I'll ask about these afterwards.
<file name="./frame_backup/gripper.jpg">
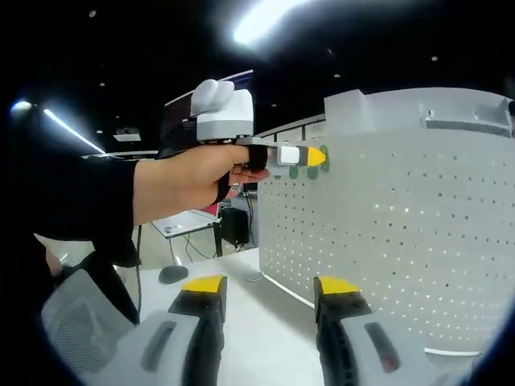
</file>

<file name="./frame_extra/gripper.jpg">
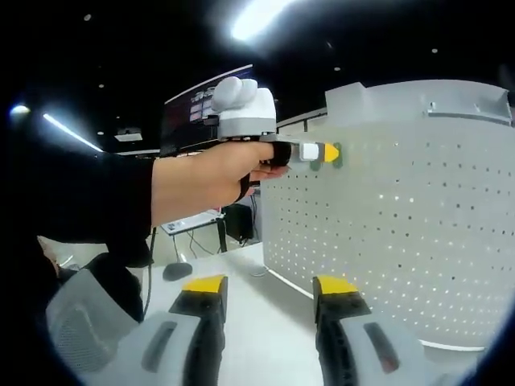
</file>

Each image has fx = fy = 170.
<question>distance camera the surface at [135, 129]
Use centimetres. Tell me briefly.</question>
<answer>371.4cm.</answer>
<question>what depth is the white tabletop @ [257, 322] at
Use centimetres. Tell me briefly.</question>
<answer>Its depth is about 27.9cm.</answer>
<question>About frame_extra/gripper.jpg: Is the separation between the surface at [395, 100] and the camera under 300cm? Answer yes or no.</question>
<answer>Yes.</answer>
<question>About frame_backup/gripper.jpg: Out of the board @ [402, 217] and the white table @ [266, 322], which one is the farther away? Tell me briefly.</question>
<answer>The white table is more distant.</answer>
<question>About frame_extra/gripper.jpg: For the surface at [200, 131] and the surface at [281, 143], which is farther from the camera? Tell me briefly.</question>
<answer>The surface at [200, 131] is more distant.</answer>
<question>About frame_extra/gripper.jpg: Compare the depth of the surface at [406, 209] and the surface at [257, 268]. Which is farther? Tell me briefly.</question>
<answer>Probably the surface at [257, 268].</answer>
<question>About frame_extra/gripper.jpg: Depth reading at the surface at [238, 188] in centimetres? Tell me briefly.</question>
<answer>Maybe 19.2cm.</answer>
